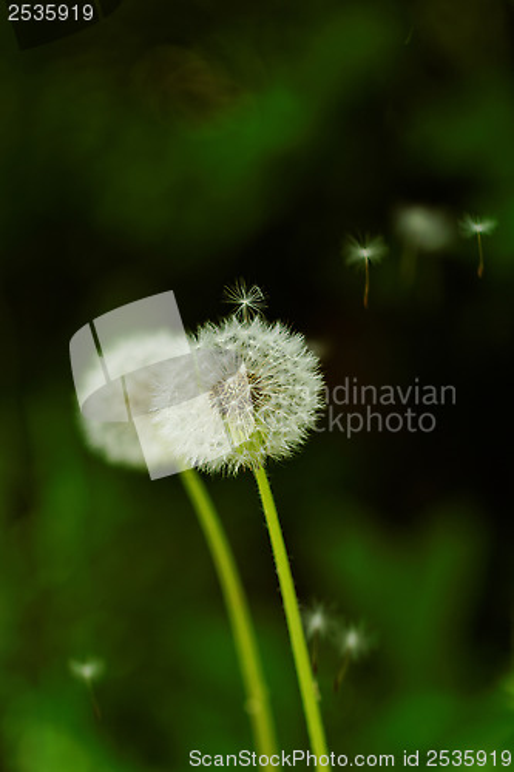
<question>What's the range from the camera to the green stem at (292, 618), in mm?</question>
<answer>250 millimetres</answer>
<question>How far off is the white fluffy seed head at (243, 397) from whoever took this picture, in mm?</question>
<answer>234 millimetres</answer>
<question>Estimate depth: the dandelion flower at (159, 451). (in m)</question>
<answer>0.249 metres</answer>
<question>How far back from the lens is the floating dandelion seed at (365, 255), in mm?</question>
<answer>255 millimetres</answer>
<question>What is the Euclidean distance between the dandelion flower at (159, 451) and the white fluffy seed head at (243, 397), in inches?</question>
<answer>1.2 inches</answer>
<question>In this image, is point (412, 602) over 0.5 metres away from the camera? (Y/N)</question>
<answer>N</answer>
